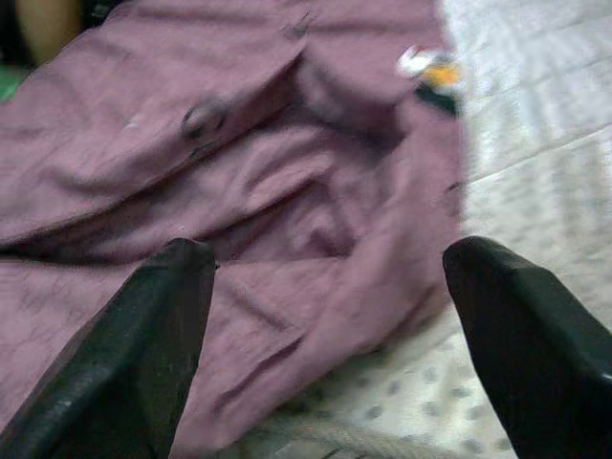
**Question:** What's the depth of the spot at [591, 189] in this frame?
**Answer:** 31.3 centimeters

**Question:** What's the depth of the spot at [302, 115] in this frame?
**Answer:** 21.6 centimeters

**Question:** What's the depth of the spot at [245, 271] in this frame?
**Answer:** 20.6 centimeters

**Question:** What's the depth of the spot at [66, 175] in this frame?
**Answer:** 19.9 centimeters

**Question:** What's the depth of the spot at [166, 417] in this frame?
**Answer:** 6.9 centimeters

